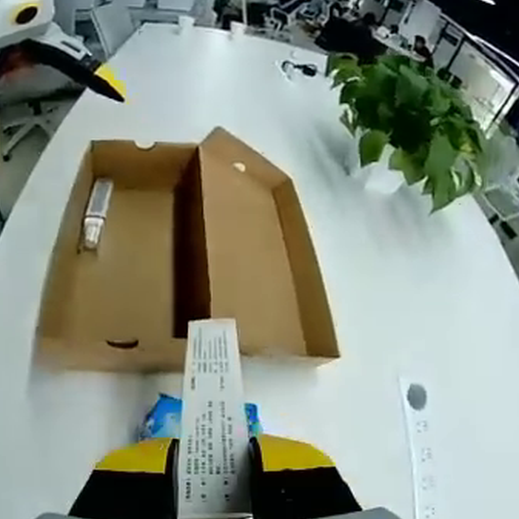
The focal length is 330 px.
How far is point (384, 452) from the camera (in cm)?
33.1
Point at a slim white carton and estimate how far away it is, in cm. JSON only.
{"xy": [213, 418], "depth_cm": 12.7}
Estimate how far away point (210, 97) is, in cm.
69.6
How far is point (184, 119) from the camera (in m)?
0.616
